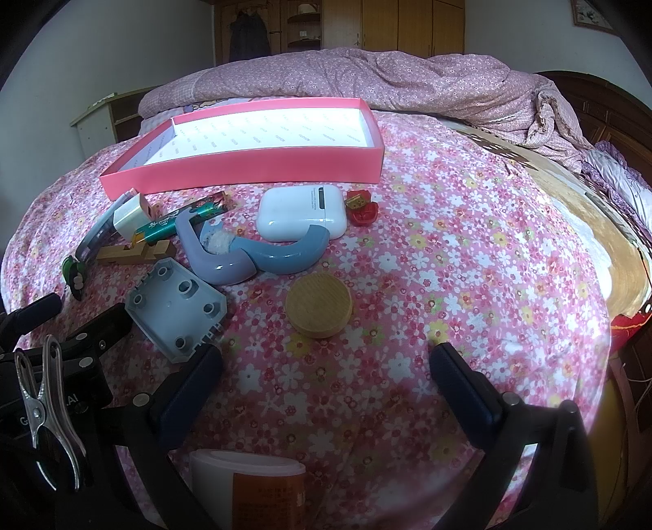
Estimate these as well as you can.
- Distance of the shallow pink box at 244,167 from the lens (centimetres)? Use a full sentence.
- The shallow pink box at 244,167 is at a depth of 17.5 centimetres.
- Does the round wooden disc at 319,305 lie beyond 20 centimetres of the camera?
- No
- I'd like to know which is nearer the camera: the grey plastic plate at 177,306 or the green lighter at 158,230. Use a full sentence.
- When the grey plastic plate at 177,306 and the green lighter at 158,230 are compared by distance to the camera, the closer is the grey plastic plate.
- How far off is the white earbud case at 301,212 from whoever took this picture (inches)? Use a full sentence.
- Seen from the camera, the white earbud case at 301,212 lies at a depth of 5.6 inches.
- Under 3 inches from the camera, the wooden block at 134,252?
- No
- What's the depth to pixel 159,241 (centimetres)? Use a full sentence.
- In this image, the depth of pixel 159,241 is roughly 13.8 centimetres.
